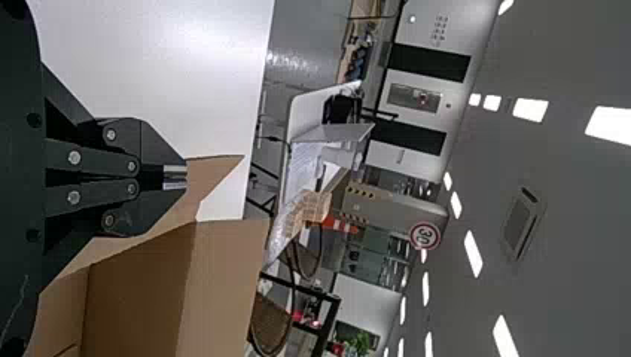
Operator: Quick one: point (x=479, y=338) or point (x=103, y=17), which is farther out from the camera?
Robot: Point (x=479, y=338)
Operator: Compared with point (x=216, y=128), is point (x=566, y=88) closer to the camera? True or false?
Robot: False
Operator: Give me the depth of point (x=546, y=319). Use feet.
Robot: ~9.4ft
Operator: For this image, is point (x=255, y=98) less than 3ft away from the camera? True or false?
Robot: True
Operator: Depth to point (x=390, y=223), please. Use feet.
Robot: ~27.5ft
